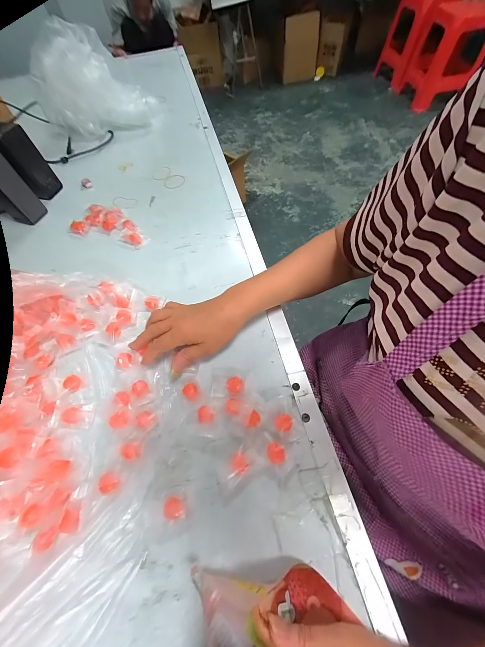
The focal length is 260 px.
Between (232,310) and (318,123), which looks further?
(318,123)

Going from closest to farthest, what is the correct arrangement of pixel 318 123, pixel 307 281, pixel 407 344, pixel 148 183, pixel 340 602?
pixel 407 344 < pixel 340 602 < pixel 307 281 < pixel 148 183 < pixel 318 123

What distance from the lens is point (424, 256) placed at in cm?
20.4

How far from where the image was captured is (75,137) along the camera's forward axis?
687 mm

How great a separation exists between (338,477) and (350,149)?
2.362 m

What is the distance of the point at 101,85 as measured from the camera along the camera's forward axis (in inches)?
25.01

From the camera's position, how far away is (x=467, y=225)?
17.1 cm

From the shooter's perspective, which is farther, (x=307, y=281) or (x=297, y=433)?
(x=307, y=281)

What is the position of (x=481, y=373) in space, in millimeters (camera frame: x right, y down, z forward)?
(162, 34, 173)

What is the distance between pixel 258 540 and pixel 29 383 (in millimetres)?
341

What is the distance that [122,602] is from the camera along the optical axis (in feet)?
0.782

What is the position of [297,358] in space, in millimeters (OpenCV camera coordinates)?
(78, 49, 359)

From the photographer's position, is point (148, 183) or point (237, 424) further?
point (148, 183)

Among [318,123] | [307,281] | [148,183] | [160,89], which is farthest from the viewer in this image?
[318,123]

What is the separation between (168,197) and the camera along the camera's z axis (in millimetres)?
557

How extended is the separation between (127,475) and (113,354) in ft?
0.526

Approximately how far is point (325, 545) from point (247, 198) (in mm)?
1731

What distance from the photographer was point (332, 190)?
158.9 cm

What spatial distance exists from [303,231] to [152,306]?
3.814ft

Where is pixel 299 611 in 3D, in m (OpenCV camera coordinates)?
(0.051, 0.262, 0.232)

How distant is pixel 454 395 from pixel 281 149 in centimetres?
224.7

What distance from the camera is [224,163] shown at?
61.3cm

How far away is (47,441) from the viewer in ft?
0.988
